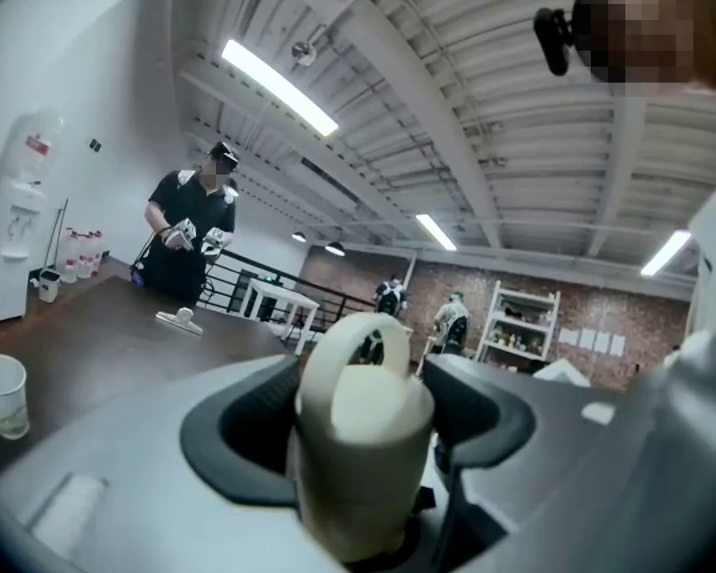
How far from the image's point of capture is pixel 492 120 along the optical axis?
125.7cm

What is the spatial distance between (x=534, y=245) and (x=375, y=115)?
3.43m

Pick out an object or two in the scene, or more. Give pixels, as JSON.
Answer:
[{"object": "metal railing", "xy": [310, 285]}, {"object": "brick wall", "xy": [596, 315]}]

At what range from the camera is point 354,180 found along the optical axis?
9.730 ft

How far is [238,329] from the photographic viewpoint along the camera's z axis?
826 mm

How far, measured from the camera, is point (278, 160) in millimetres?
3334

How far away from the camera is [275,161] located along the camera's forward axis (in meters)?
3.43

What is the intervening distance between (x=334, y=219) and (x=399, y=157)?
2.76 meters

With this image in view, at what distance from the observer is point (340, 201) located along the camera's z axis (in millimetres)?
3674

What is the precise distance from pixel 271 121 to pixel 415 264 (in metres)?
4.03

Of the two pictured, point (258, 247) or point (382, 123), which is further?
point (258, 247)

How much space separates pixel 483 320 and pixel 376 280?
267.7cm

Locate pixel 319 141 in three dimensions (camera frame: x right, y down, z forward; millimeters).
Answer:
(-558, -2055, 2404)

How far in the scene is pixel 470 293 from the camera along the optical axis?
366.7 cm

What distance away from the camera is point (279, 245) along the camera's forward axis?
213.72 inches

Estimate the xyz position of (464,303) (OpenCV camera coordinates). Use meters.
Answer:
(2.083, 0.359, 3.689)

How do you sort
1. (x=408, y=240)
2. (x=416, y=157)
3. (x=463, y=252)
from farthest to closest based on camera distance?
1. (x=408, y=240)
2. (x=463, y=252)
3. (x=416, y=157)

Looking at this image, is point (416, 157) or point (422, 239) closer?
point (416, 157)
